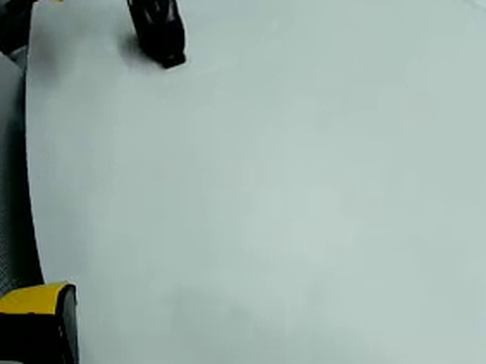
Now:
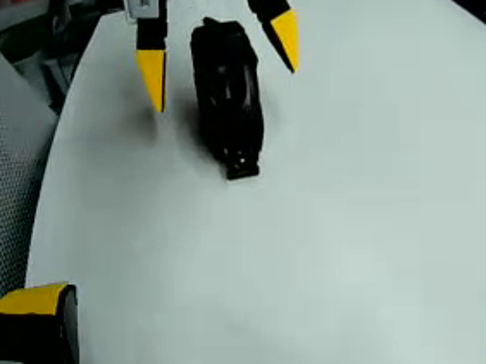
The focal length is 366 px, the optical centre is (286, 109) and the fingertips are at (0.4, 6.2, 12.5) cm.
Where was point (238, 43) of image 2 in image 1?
out of view
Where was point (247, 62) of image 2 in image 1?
out of view
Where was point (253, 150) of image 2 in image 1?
[179, 48]
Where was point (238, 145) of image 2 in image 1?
[168, 46]
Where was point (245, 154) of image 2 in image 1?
[173, 52]
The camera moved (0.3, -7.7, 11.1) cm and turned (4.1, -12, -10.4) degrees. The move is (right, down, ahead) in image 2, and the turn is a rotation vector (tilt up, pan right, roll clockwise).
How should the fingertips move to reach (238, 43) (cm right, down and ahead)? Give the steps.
Same point in image 1: out of view, so can't triangulate
Depth by eye ≈ 26.4 cm
Right of the camera = (x − centre x) × depth ÷ focal length = (238 − 286) × 26.4 ÷ 366 = -3.5 cm
Down from the camera = (y − centre y) × depth ÷ focal length = (43 − 109) × 26.4 ÷ 366 = -4.8 cm
From the fingertips = (right, down, depth) − fingertips = (-3.5, -4.8, 26.4) − (0.4, 6.2, 12.5) = (-3.9, -11.0, 13.9) cm
Between the fingers? no
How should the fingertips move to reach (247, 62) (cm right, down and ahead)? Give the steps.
Same point in image 1: out of view, so can't triangulate
Depth by eye ≈ 25.9 cm
Right of the camera = (x − centre x) × depth ÷ focal length = (247 − 286) × 25.9 ÷ 366 = -2.8 cm
Down from the camera = (y − centre y) × depth ÷ focal length = (62 − 109) × 25.9 ÷ 366 = -3.3 cm
From the fingertips = (right, down, depth) − fingertips = (-2.8, -3.3, 25.9) − (0.4, 6.2, 12.5) = (-3.2, -9.5, 13.4) cm
Between the fingers? no
